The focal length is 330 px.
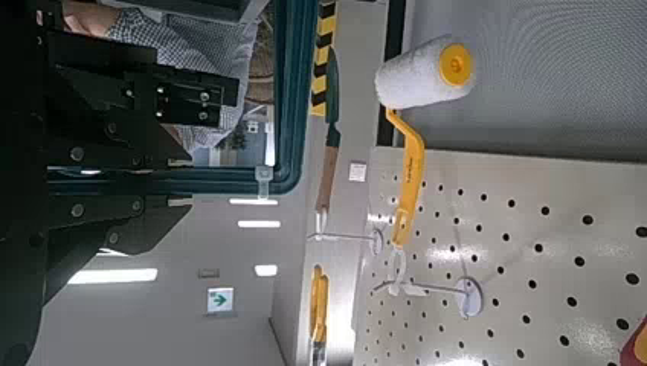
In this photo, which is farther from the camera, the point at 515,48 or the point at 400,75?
the point at 515,48

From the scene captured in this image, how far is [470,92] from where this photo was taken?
36.0cm

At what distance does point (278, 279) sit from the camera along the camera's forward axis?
310.5 cm

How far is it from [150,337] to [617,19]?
10.789ft

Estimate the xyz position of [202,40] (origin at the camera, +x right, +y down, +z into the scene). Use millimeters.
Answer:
(-383, -456, 1022)

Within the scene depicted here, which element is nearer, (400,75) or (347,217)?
(400,75)

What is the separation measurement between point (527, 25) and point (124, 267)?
10.681 feet

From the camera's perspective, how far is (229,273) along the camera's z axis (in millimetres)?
3080

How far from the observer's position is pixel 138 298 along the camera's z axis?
2.788 metres

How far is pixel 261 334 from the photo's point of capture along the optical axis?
9.722 ft

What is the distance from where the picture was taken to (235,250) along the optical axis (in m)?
3.129

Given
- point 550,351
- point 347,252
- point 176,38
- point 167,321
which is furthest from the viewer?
point 167,321

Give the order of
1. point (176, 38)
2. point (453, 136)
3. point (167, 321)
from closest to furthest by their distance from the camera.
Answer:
1. point (453, 136)
2. point (176, 38)
3. point (167, 321)

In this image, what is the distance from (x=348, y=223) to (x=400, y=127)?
2.155 metres

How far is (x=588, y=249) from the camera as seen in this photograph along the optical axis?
21.8cm

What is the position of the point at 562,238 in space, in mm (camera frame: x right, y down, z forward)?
(169, 37, 234)

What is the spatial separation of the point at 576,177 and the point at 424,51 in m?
0.137

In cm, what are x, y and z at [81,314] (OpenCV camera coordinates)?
(-195.2, 102.9, 262.8)

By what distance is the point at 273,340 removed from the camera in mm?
2949

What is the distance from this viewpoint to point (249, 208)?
3226 mm

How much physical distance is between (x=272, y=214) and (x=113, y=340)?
165.2cm

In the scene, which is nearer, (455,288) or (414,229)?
(455,288)

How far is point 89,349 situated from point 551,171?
3.299 m
